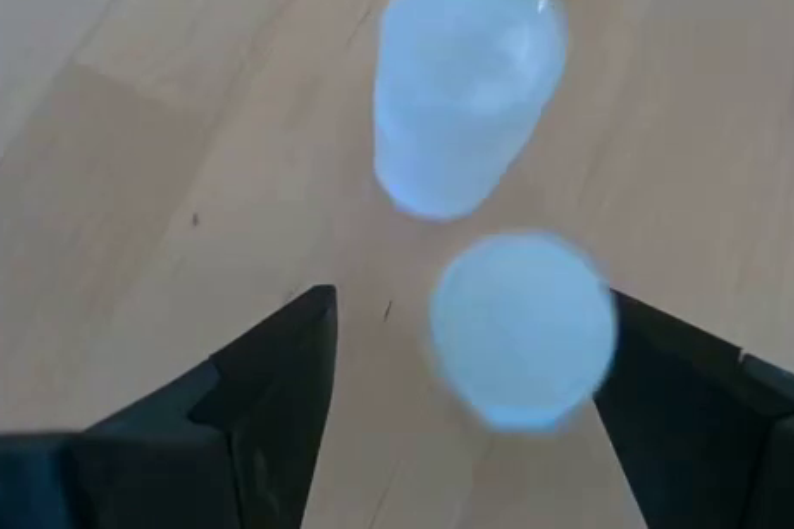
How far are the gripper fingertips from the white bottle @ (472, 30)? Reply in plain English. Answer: About 0.05 meters from the white bottle @ (472, 30).
